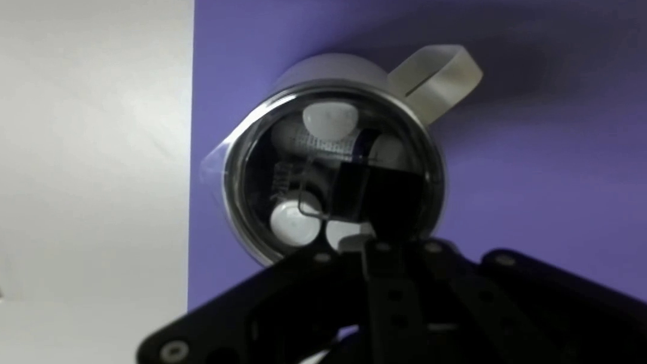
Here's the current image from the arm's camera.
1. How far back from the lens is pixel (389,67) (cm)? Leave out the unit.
24.8
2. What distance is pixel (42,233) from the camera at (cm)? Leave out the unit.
29.8
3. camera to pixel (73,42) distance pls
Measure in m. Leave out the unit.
0.248
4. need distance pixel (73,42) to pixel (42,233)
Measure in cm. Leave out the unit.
13.6
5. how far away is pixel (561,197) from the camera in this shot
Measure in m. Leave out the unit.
0.274
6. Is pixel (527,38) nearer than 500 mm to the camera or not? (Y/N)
Y
